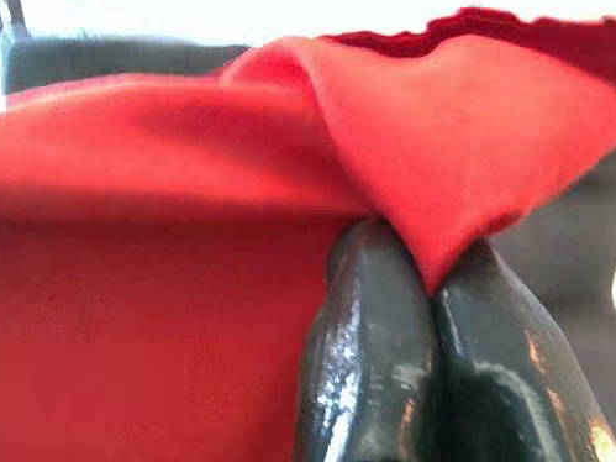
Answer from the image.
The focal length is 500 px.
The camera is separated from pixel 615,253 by 28.8 inches.
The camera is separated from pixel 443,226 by 2.5 inches.
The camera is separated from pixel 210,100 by 3.5 inches.
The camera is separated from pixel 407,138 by 2.9 inches.
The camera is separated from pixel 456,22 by 3.8 inches.
